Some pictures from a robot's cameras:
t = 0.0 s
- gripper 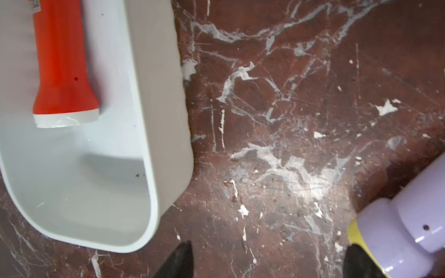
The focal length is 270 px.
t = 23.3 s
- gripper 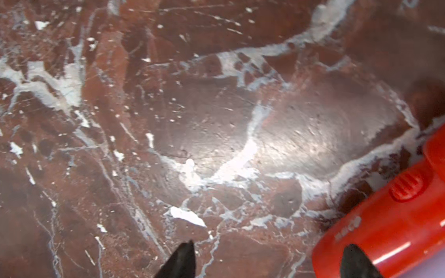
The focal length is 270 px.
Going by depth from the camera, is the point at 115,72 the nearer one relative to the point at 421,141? No
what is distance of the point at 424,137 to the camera Approx. 13.3 centimetres
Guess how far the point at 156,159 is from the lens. Approx. 19.3 centimetres
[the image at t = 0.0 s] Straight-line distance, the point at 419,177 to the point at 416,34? Approx. 8.3 centimetres
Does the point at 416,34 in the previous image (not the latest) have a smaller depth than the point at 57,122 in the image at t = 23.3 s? Yes
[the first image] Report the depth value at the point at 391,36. Approx. 14.9 centimetres
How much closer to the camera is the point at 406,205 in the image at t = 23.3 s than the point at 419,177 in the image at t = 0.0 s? 3.0 centimetres
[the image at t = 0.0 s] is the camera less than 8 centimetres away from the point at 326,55 No
